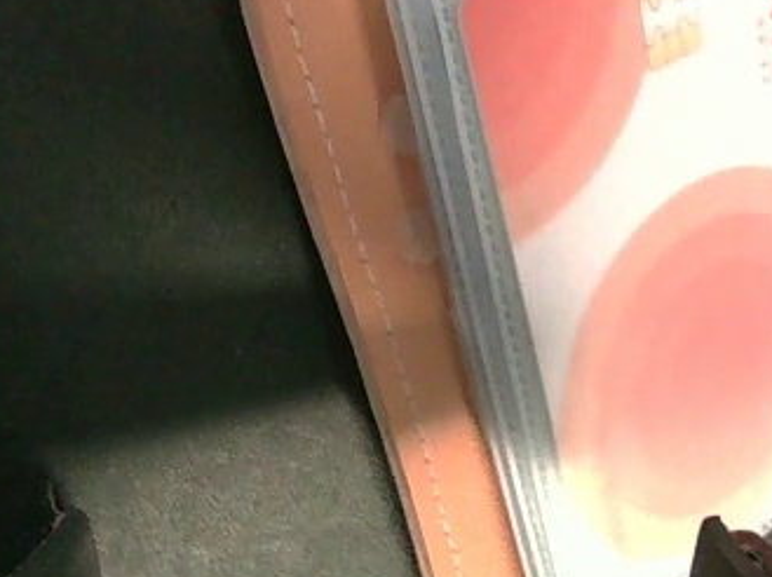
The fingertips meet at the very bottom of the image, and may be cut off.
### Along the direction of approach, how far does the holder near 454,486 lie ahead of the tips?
Approx. 0.017 meters.

